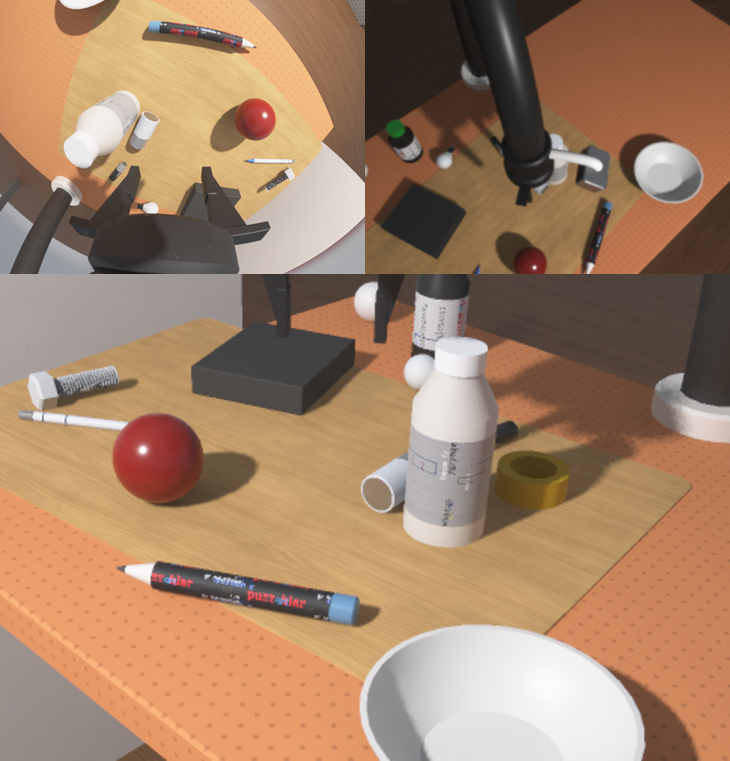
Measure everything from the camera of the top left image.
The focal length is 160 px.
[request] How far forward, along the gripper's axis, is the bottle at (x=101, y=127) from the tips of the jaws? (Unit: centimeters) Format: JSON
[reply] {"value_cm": 1.8}
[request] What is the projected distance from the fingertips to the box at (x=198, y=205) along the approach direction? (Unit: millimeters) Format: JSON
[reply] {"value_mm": 89}
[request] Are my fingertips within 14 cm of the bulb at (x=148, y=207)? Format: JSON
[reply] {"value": false}
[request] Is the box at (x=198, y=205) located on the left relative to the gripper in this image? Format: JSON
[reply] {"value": false}
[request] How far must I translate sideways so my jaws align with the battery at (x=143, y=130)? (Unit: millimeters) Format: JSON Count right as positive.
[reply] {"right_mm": -41}
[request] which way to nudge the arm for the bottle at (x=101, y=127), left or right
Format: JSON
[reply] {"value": "left"}
